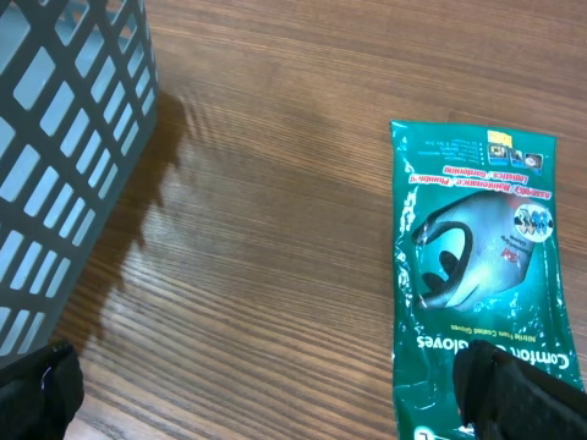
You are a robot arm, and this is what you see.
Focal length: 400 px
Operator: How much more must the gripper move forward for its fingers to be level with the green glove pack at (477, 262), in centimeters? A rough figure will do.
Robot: Approx. 19 centimeters.
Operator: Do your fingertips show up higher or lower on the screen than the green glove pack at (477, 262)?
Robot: Lower.
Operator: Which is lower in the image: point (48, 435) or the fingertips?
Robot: Point (48, 435).
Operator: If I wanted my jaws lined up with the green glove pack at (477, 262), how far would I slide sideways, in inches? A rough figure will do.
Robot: Right: 6 inches.
